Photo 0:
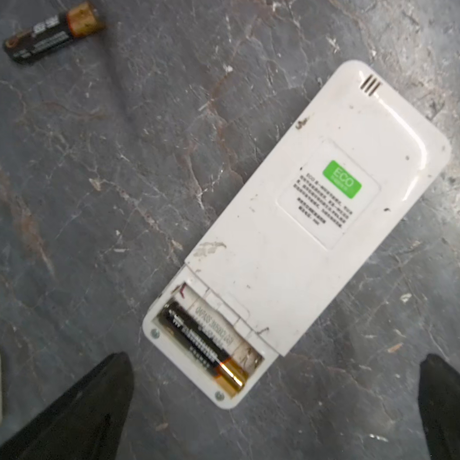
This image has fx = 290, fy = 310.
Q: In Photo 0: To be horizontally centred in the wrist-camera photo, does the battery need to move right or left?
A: right
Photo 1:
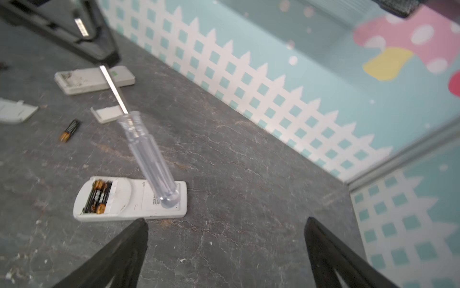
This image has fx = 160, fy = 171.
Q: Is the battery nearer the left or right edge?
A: left
